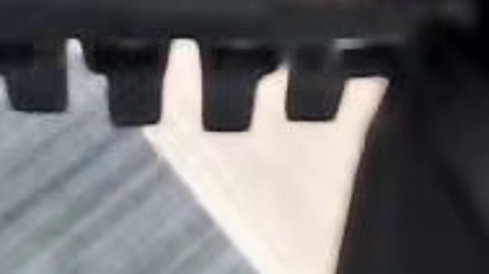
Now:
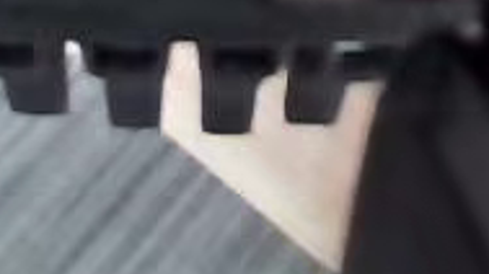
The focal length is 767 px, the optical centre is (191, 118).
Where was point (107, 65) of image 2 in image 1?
on the gripper
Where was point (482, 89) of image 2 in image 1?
on the gripper
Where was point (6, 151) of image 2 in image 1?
out of view
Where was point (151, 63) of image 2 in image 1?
on the gripper
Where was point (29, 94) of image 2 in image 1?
on the gripper
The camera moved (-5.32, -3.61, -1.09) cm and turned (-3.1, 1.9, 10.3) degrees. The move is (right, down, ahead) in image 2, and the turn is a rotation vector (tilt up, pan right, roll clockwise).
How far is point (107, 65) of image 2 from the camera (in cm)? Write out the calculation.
In image 1: it moves with the camera, so can't triangulate
Estimated depth ≈ 11.6 cm
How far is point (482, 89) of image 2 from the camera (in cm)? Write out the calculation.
In image 1: it moves with the camera, so can't triangulate
Estimated depth ≈ 5.8 cm
